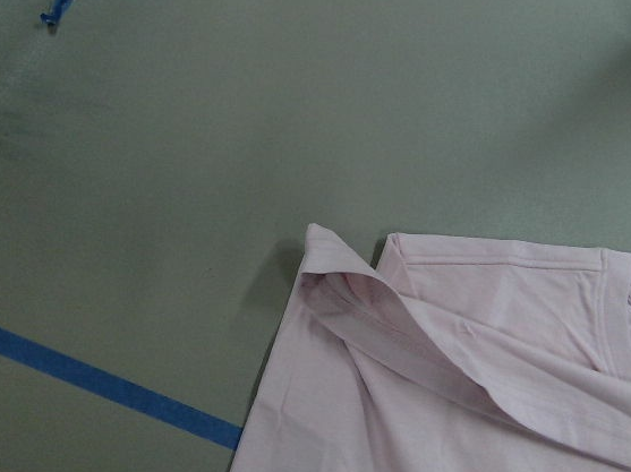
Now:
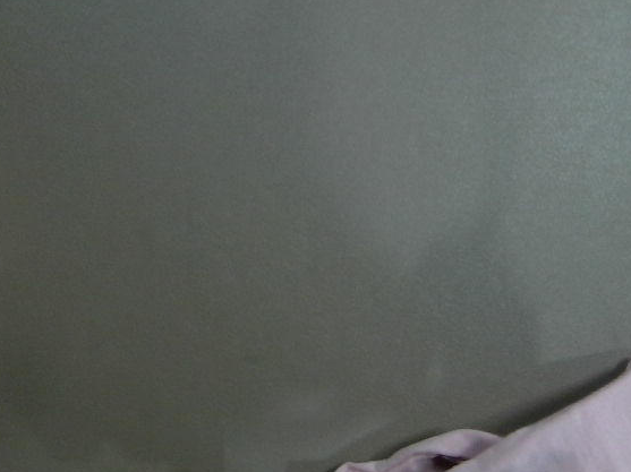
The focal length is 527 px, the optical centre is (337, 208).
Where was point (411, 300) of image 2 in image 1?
out of view
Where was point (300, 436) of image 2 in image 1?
out of view
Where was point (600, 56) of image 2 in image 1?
out of view
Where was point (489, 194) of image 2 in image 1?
out of view
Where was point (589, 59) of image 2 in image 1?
out of view
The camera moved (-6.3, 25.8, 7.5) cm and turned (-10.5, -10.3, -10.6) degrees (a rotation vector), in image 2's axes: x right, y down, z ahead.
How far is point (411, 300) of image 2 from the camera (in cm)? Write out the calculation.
Match in image 1: out of view, so can't triangulate
Estimated depth: about 16.3 cm
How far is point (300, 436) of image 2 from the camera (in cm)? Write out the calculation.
Match in image 1: out of view, so can't triangulate
Estimated depth: about 15.6 cm
